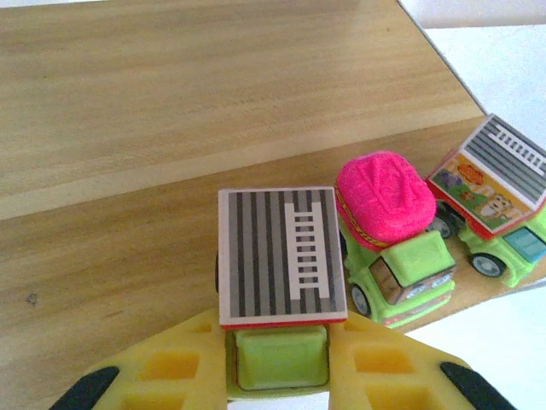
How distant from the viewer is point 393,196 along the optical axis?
98 millimetres

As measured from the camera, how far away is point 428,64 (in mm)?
181

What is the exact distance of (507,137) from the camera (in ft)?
0.362

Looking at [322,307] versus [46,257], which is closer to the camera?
[322,307]

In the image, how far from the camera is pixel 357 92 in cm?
16.4

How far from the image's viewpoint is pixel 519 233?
10.9 centimetres

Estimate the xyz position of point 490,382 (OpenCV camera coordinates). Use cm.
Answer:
(17.2, 14.1, 26.4)

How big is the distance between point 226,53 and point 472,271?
146mm

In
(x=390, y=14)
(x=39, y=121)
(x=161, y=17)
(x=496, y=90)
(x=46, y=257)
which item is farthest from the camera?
(x=496, y=90)

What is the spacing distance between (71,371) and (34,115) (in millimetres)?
102

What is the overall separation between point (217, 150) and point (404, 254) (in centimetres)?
8.3

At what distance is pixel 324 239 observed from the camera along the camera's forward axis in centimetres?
7.3

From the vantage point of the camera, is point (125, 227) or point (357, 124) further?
point (357, 124)

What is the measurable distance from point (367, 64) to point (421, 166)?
6.4cm

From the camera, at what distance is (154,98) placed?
0.484 ft

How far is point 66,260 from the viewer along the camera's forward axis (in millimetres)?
111

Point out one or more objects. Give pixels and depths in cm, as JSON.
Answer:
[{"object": "shelf", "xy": [102, 256], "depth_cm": 11.3}, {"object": "grey truck", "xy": [283, 256], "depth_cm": 7.1}, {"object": "pink truck", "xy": [384, 198], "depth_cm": 9.7}]

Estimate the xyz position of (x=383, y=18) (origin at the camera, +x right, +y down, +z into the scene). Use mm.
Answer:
(65, -109, 196)
